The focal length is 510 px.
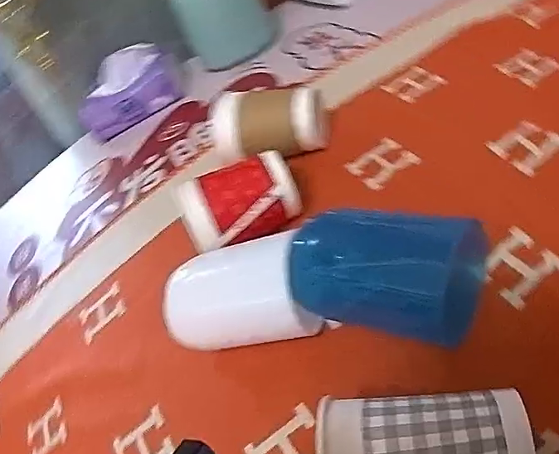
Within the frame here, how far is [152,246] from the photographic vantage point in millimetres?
470

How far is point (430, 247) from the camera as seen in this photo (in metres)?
0.255

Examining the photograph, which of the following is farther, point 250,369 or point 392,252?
point 250,369

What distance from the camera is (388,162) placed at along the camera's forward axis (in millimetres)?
408

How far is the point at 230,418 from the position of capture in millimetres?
310

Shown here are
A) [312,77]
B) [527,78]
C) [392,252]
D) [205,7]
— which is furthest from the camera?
[205,7]

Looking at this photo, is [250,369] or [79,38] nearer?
[250,369]

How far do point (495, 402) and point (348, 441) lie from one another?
0.217ft

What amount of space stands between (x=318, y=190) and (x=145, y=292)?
0.561 ft

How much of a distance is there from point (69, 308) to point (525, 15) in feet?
1.869

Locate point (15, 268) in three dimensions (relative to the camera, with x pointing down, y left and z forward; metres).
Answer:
(0.039, 0.340, 0.588)

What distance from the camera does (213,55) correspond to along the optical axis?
2.192ft

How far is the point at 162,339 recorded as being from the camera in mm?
384

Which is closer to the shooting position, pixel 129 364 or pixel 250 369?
pixel 250 369

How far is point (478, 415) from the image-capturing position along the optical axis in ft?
0.625

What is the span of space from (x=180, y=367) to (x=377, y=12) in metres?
0.509

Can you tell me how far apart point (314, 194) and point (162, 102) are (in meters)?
0.347

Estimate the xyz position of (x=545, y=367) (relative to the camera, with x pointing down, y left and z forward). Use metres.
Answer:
(0.075, -0.143, 0.242)

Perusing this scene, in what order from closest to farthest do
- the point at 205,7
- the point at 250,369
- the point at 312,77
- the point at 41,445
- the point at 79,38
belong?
1. the point at 250,369
2. the point at 41,445
3. the point at 312,77
4. the point at 205,7
5. the point at 79,38

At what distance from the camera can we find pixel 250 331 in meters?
0.311

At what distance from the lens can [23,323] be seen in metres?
0.495

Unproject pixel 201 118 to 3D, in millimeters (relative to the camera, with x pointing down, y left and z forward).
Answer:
(-131, 97, 608)

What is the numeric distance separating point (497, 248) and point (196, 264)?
197 mm
